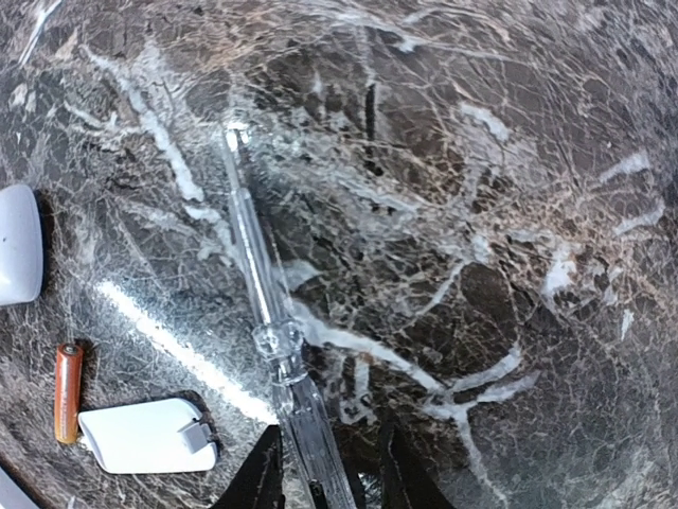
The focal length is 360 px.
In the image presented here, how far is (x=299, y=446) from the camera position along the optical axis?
89 millimetres

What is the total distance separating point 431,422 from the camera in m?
0.09

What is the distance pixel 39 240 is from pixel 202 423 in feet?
0.29

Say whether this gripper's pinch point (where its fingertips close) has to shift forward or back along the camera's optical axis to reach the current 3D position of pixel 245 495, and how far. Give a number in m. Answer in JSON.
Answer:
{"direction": "back", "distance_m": 0.033}

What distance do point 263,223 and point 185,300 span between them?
0.03 meters

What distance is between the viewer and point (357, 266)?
9.5cm

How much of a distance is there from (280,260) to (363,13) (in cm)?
7.7

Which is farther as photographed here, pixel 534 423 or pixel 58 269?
pixel 58 269

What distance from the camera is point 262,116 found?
0.319 feet

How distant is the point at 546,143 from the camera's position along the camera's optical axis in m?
0.09

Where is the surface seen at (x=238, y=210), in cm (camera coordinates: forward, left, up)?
(9.7, 2.5, 1.2)

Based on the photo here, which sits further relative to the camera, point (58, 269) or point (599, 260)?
point (58, 269)

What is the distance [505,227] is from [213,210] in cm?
8.1

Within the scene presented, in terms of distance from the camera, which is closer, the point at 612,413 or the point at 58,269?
the point at 612,413

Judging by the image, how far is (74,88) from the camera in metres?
0.11

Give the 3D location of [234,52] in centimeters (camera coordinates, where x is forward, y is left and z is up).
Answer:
(9.8, 2.9, 6.3)

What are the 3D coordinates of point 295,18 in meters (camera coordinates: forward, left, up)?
(0.095, 0.010, 0.072)

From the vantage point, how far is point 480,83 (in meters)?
0.09

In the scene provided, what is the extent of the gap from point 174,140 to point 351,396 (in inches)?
3.63

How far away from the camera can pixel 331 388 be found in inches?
3.83

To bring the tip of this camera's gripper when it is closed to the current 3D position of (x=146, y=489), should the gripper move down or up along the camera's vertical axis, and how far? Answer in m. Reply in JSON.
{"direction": "down", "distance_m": 0.040}

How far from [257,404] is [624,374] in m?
0.12

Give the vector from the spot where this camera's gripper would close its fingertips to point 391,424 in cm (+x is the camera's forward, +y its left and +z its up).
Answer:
(0.1, -1.7, 0.4)

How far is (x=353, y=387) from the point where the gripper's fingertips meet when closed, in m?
0.02

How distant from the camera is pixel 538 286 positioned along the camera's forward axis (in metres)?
0.09
